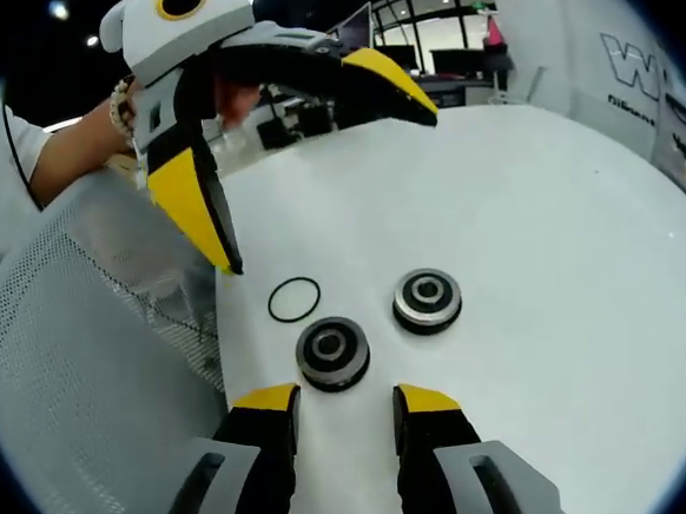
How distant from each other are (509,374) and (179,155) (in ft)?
0.63

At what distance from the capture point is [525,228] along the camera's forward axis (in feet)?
0.63

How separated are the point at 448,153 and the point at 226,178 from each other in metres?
0.43

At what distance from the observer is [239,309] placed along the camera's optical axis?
19.2 centimetres

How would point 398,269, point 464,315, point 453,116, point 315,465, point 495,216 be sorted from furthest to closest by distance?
point 453,116 > point 495,216 > point 398,269 > point 464,315 > point 315,465

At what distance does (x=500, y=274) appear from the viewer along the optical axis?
0.16 metres

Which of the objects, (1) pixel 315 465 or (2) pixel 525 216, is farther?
(2) pixel 525 216

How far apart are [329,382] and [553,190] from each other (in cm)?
33.3

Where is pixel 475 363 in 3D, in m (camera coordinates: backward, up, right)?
(-0.121, -0.062, 0.077)

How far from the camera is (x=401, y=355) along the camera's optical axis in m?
0.14

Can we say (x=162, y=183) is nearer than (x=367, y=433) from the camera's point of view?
Yes

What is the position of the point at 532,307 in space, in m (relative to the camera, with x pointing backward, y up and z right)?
(-0.135, -0.034, 0.132)

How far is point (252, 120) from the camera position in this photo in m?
3.17

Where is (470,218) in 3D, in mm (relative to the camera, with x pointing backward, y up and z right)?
(-216, 38, 123)

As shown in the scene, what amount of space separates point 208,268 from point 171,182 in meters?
0.22

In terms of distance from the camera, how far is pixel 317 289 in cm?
19.1

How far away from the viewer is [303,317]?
0.17 metres

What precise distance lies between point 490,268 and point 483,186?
136mm

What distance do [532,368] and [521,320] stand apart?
1.40 inches

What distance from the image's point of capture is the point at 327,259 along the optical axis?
0.702 ft

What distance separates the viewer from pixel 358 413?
11.7 centimetres

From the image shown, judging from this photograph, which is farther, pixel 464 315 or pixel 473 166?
pixel 473 166

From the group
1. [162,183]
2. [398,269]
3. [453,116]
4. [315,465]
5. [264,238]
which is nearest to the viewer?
[162,183]
